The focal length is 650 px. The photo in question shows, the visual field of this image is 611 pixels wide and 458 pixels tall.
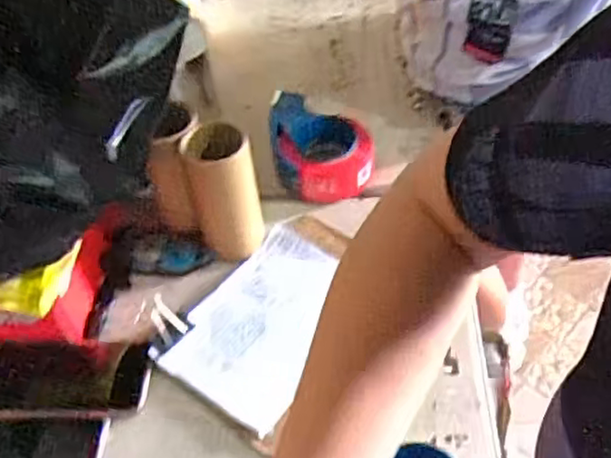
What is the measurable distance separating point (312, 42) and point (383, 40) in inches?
4.68

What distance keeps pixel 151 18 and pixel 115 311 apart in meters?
0.330

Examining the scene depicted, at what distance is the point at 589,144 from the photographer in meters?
0.243

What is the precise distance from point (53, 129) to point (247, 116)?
304 millimetres

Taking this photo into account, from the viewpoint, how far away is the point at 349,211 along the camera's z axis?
0.821 meters

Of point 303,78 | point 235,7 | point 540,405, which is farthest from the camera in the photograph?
point 540,405

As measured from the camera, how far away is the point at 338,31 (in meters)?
1.104

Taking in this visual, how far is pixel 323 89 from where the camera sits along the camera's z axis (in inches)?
39.28

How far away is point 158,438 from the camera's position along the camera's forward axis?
0.634 m

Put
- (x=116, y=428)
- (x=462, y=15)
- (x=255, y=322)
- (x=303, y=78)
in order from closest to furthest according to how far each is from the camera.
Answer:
(x=116, y=428) → (x=255, y=322) → (x=462, y=15) → (x=303, y=78)

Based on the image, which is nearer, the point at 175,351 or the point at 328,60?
the point at 175,351

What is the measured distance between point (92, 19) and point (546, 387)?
1.225 meters

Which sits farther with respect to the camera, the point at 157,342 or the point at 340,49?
the point at 340,49

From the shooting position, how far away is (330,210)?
81.8 cm

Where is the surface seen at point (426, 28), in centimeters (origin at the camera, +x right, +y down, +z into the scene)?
(16.3, -27.0, 86.8)

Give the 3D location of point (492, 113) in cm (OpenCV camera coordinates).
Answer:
(8.9, -5.5, 30.4)

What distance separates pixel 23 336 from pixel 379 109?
56.5 centimetres

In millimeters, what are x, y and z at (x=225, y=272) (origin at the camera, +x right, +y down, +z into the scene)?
(-92, 51, 767)

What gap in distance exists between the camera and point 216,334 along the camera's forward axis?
2.288 ft

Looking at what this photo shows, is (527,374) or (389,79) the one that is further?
(527,374)

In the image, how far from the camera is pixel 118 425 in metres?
0.644

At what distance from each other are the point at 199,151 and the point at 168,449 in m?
0.291

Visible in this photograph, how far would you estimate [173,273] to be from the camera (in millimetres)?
765
